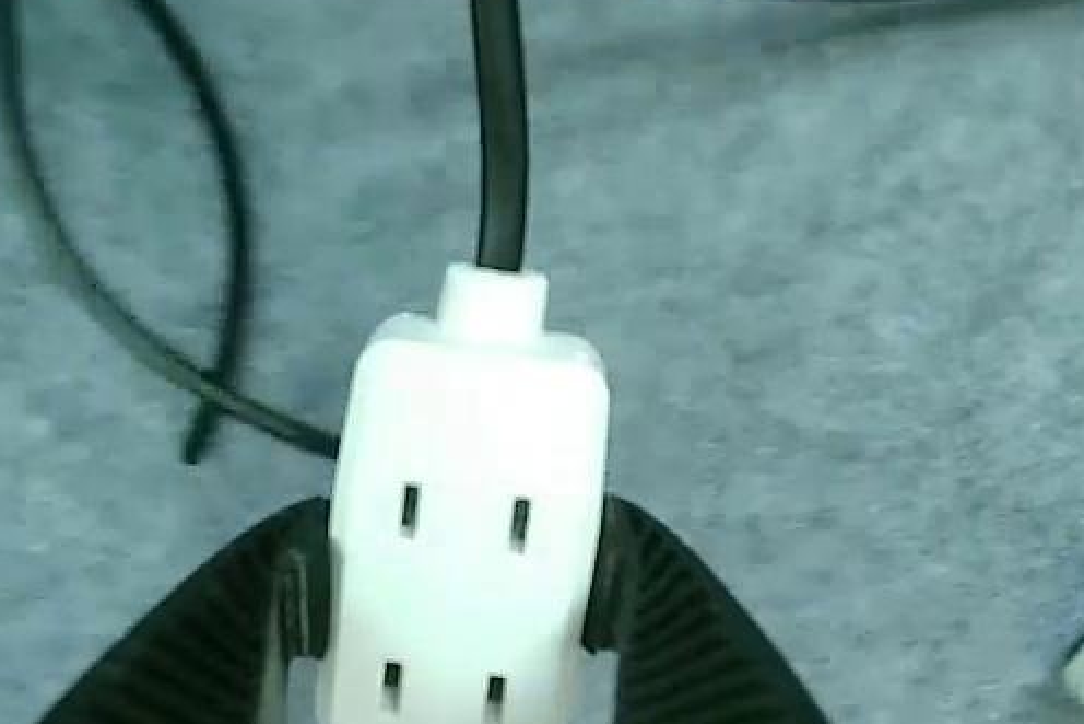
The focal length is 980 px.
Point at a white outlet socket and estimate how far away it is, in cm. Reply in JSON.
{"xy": [466, 464], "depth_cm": 11.0}
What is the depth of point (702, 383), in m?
0.165
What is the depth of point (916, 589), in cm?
18.2
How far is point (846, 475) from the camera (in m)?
0.172
